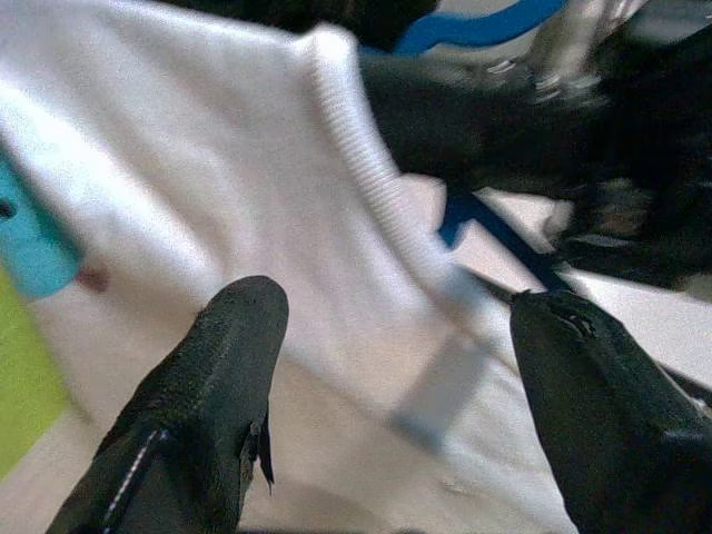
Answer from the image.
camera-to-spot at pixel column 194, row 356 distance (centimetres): 7
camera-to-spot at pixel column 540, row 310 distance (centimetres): 9
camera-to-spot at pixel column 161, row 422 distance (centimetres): 6
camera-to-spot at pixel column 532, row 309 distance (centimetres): 9
